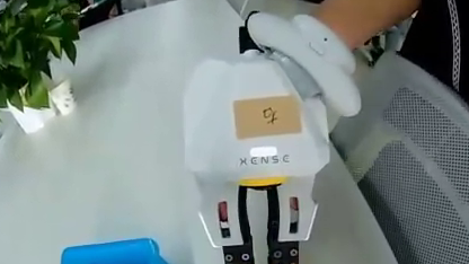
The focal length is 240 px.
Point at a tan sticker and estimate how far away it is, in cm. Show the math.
Pixel: (274, 115)
Opposite edges: (234, 120), (300, 113)
Span in the image = sqrt((300 - 234)^2 + (120 - 113)^2) = 66 px
True span: about 2.7 cm
Depth = focal length * true span / span in the image = 240 * 2.7 / 66 = 9.8 cm
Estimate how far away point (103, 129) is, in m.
0.372
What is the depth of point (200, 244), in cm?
24.7
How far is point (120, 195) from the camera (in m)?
0.283
